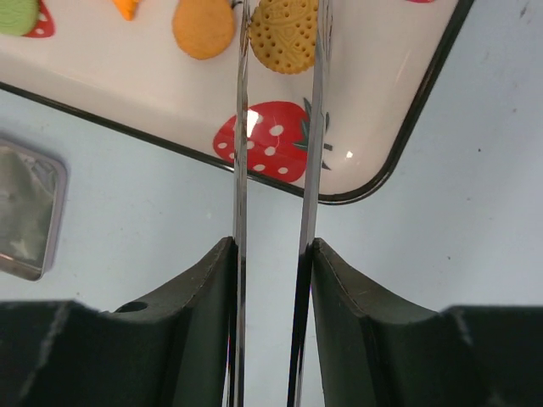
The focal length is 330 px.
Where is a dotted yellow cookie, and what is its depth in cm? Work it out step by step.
Position in the image: (283, 25)
Opposite edges: (249, 36), (316, 36)
Span in the image = 316 - 249 = 67 px
Physical span ≈ 3.8 cm
Distance from the camera = focal length · physical span / span in the image = 330 · 3.8 / 67 = 18.7 cm
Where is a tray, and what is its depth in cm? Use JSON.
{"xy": [112, 71], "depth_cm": 23.9}
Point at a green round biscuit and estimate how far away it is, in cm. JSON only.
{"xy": [21, 16], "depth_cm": 22.8}
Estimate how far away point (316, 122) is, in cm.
23.5
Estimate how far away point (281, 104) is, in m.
0.236
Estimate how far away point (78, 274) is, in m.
0.303
